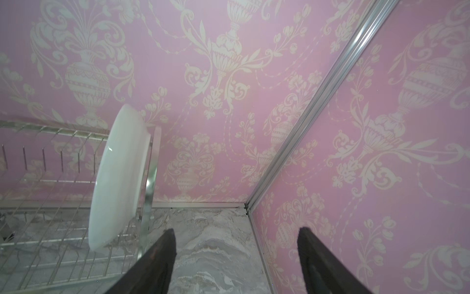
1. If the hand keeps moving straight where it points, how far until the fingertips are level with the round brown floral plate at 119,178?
Approx. 3.4 in.
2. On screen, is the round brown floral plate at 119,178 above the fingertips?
Yes.
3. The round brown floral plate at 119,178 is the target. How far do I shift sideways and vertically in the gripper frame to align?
Left by 5.2 in; down by 1.1 in.
